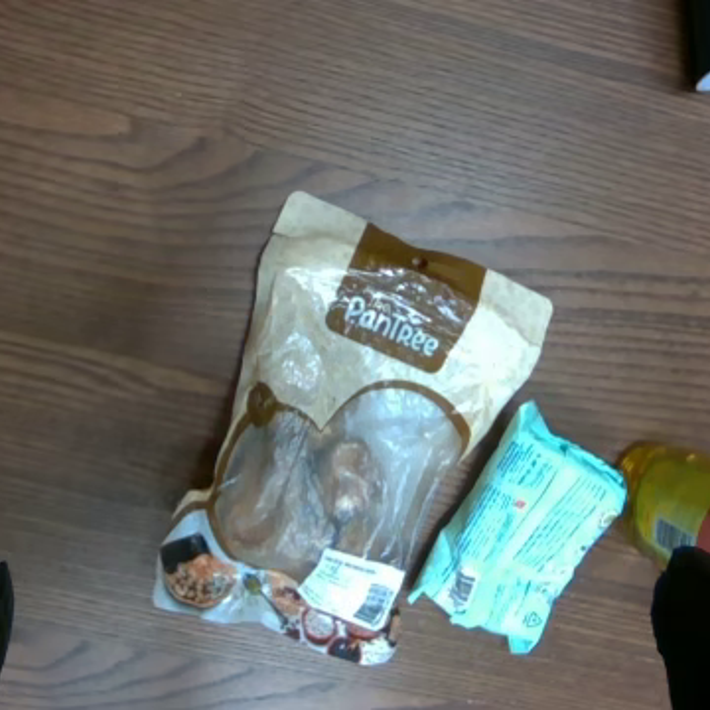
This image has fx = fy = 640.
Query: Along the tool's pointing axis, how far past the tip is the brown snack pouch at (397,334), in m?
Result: 0.236 metres
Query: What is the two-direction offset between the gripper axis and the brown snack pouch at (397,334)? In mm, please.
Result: right: 46 millimetres; down: 65 millimetres
